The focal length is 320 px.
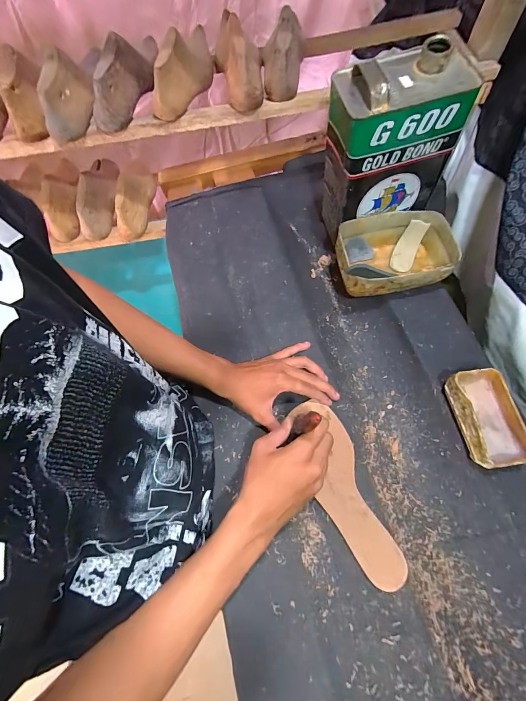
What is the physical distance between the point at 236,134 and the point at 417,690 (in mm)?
1336

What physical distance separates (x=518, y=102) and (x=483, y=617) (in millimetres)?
796

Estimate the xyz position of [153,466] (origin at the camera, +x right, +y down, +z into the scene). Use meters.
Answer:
(-0.103, 0.110, 0.297)

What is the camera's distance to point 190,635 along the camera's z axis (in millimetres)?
288

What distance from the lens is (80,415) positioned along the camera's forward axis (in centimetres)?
23.1

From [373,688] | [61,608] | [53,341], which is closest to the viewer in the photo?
[53,341]

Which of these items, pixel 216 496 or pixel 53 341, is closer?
pixel 53 341

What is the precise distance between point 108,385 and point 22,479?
0.084 m

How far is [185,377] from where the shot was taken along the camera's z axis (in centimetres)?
44.0

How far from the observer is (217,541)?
0.327 metres

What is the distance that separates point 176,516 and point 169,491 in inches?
1.32

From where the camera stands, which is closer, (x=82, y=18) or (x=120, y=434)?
(x=120, y=434)

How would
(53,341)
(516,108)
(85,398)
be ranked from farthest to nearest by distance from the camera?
1. (516,108)
2. (85,398)
3. (53,341)

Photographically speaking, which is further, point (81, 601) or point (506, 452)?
point (506, 452)

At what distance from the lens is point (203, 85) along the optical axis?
0.547m

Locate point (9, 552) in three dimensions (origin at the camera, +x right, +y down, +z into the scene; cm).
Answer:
(-13.7, 10.9, 17.0)

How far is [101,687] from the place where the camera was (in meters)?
0.261

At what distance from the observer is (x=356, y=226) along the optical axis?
542 millimetres

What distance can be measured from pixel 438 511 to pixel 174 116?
70.2 centimetres

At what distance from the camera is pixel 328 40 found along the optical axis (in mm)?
603

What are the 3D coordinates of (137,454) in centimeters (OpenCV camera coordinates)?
(-11.3, 9.3, 28.4)

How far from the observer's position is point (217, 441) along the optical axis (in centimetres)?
46.5

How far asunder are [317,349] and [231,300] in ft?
0.585
